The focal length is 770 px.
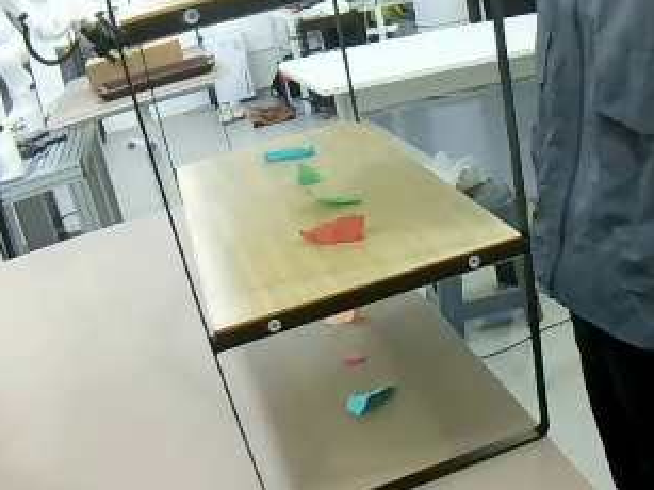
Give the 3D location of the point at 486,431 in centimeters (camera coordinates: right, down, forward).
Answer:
(11.8, 13.9, 55.1)

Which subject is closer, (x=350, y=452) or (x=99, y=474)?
(x=350, y=452)

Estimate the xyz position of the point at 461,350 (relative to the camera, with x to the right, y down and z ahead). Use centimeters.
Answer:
(11.8, 9.3, 66.6)

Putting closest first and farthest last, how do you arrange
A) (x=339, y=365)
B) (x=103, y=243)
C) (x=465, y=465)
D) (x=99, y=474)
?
(x=465, y=465) → (x=99, y=474) → (x=339, y=365) → (x=103, y=243)

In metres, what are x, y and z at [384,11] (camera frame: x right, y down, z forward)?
(0.425, -1.885, 5.993)

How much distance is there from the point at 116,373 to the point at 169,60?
207.6cm

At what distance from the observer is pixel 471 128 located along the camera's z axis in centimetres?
334.6

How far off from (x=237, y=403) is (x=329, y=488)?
15.5cm

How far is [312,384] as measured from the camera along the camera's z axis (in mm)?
667

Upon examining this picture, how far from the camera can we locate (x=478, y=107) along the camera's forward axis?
3.29 meters

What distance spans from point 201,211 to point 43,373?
0.30 m

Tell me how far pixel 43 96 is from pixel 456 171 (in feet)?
5.83

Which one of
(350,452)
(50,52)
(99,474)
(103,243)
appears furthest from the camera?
(50,52)

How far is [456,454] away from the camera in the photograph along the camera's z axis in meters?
0.54

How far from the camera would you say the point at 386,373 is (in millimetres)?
655

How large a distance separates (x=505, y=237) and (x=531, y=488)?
172mm

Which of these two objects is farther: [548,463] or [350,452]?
[350,452]

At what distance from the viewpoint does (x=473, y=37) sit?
2.26 metres

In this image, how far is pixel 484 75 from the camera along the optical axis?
6.359 ft

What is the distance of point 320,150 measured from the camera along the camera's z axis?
74.5 centimetres

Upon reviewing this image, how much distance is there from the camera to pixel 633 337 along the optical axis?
0.64 m

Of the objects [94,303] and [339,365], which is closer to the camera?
[339,365]

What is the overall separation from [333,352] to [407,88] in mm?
1308
